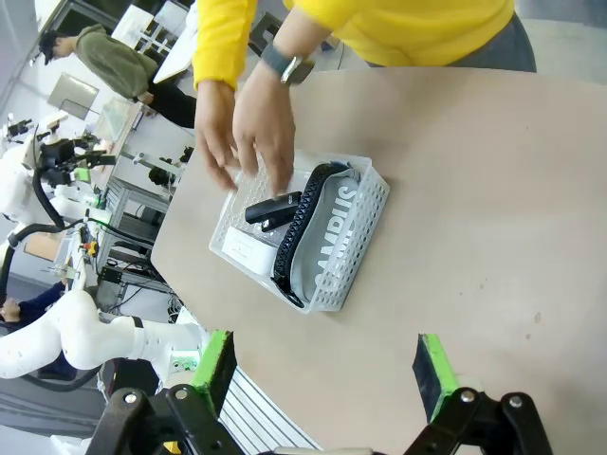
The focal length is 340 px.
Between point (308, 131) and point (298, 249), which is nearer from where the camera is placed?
point (298, 249)

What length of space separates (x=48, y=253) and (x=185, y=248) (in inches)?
101.33

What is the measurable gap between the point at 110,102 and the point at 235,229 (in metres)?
2.037

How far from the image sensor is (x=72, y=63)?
4272 mm

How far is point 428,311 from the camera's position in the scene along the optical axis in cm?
39.0

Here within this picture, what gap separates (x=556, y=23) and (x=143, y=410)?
1.782 metres

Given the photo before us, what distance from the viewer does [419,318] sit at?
0.395 metres

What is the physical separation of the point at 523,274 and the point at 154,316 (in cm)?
252.6

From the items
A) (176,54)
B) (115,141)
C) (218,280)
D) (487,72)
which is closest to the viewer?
(487,72)

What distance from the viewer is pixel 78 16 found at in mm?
4223

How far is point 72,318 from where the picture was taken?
0.658 metres

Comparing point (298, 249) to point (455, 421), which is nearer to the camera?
point (455, 421)

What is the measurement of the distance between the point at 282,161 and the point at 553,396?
0.422 metres

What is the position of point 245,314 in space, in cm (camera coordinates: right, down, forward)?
(-10.9, 14.5, 61.3)

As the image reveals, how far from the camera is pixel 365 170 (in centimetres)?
43.2

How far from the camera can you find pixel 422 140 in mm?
462

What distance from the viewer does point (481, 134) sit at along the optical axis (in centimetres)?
40.0

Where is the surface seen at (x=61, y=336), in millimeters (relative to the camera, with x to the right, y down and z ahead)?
(-584, 244, 654)

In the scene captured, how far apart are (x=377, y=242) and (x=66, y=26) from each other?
265.21 inches

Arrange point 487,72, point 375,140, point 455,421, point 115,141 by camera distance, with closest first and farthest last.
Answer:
point 455,421, point 487,72, point 375,140, point 115,141

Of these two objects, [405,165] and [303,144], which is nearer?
[405,165]

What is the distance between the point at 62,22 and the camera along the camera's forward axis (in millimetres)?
4046

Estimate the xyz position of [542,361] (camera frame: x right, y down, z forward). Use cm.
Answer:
(24.7, 13.2, 28.0)
